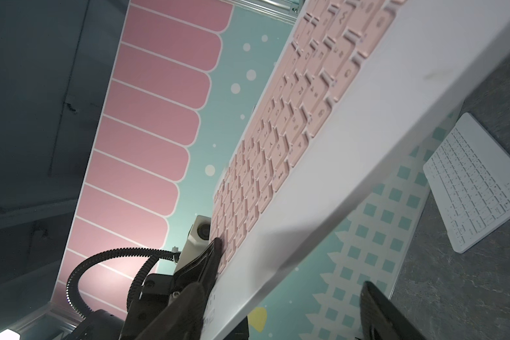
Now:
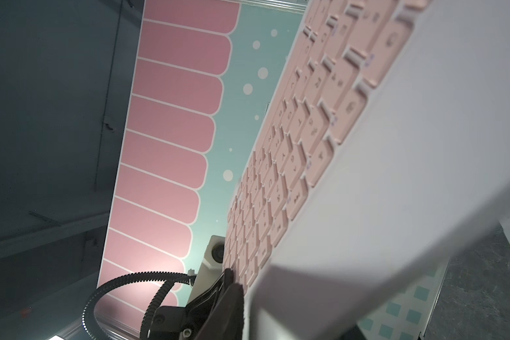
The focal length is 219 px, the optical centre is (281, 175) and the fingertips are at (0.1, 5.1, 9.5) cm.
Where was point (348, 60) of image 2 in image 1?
[346, 38]
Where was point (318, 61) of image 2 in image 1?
[319, 40]
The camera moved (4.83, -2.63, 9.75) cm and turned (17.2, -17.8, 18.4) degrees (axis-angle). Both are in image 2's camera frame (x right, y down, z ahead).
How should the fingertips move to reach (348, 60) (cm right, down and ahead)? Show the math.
Match in image 1: (346, 38)
Lens distortion: small, but non-square pixels can throw off triangulation
Depth by eye ≈ 7.8 cm
Right of the camera ≈ 2.4 cm
Down from the camera ≈ -3.8 cm
From the fingertips = (right, down, depth) − fingertips = (2.4, -3.8, 7.8) − (0.1, 5.1, 9.5) = (2.3, -8.9, -1.7) cm
Between the fingers? no
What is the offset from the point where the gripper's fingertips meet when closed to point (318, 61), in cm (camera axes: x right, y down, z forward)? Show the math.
Match in image 1: (319, 40)
Lens distortion: small, but non-square pixels can throw off triangulation
Depth by eye ≈ 10.5 cm
Right of the camera ≈ 1.8 cm
Down from the camera ≈ -5.1 cm
From the fingertips = (right, down, depth) − fingertips = (1.8, -5.1, 10.5) − (0.1, 5.1, 9.5) = (1.7, -10.2, 1.0) cm
Between the fingers? no
